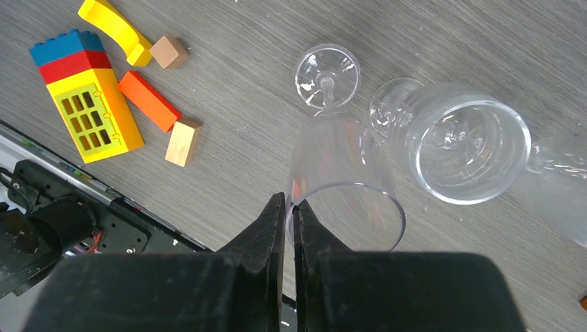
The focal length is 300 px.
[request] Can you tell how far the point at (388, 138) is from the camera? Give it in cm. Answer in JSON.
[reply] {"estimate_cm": 33.4}
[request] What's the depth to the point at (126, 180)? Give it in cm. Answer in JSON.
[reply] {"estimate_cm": 39.4}
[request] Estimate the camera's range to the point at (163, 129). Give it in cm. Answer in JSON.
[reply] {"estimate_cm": 35.2}
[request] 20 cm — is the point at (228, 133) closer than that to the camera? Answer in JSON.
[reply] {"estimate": false}
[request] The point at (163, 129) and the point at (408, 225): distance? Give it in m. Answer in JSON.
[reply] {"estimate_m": 0.317}
